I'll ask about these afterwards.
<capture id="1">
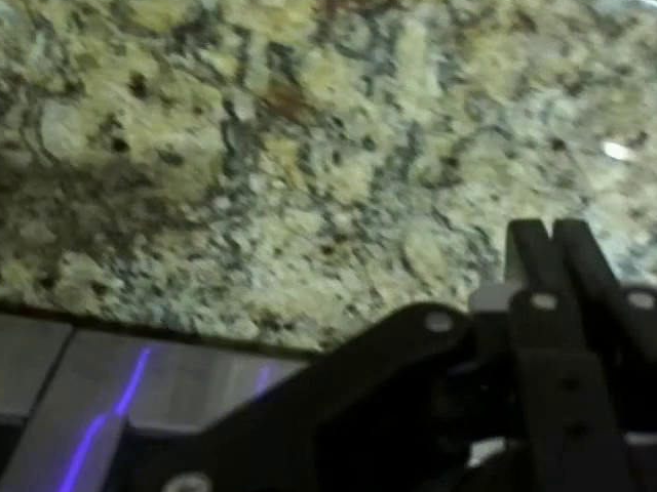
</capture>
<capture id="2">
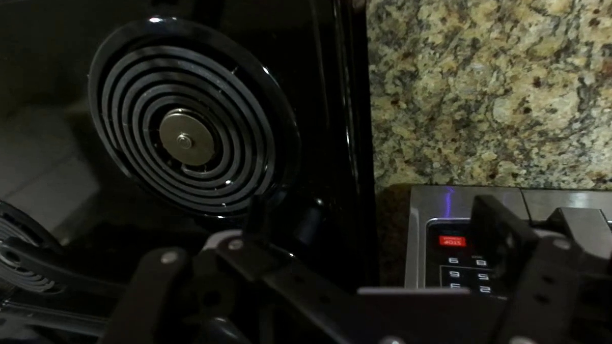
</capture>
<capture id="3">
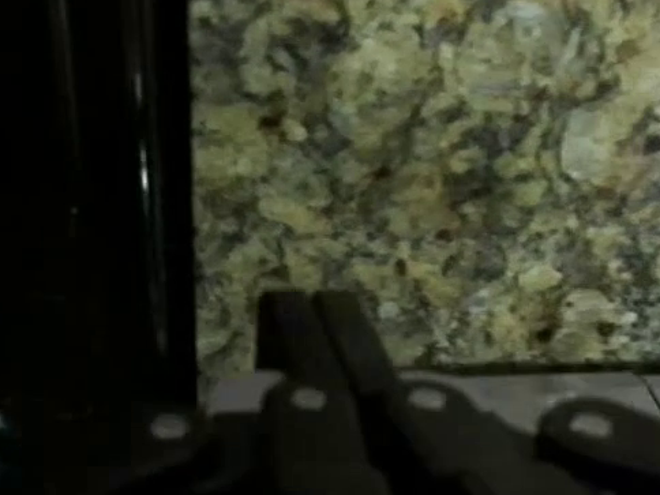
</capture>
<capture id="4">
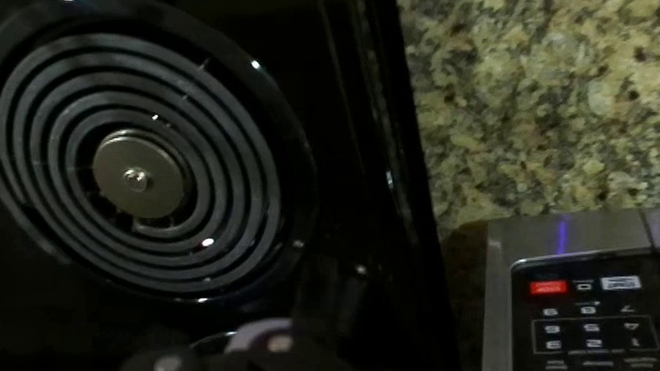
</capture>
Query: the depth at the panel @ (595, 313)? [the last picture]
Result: 31.4 centimeters
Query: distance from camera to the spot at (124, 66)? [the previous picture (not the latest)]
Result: 22.5 centimeters
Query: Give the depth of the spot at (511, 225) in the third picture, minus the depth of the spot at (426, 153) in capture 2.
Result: -5.2 centimeters
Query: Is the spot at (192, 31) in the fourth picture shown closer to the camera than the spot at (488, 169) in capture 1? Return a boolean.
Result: False
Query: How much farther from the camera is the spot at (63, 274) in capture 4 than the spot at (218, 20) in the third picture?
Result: 21.6 centimeters
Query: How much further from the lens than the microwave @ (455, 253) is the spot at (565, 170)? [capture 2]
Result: 6.2 centimeters
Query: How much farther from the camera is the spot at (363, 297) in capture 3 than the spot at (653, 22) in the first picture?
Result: 8.1 centimeters
